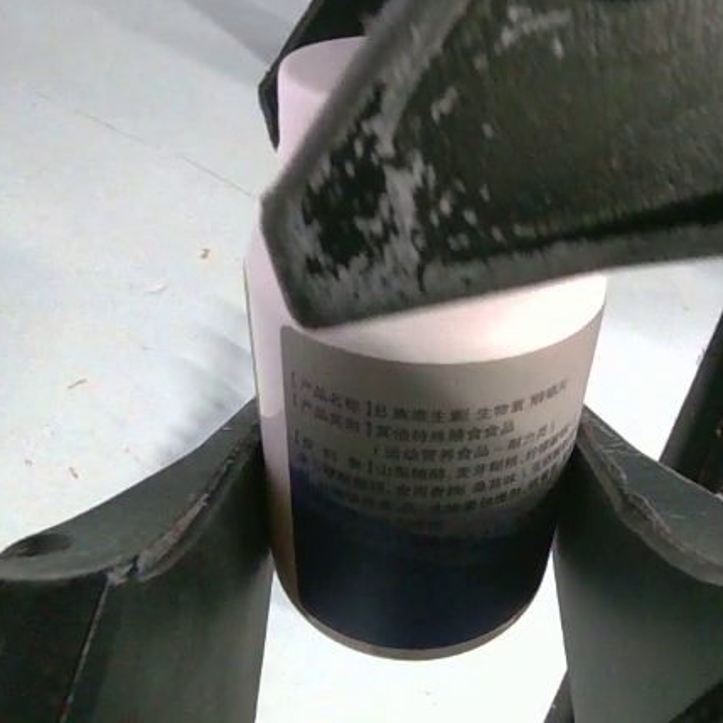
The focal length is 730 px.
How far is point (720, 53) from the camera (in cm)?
5.2
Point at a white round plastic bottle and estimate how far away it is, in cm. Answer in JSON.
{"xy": [418, 403], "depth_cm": 8.8}
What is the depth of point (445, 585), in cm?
10.3
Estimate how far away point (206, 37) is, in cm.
38.5
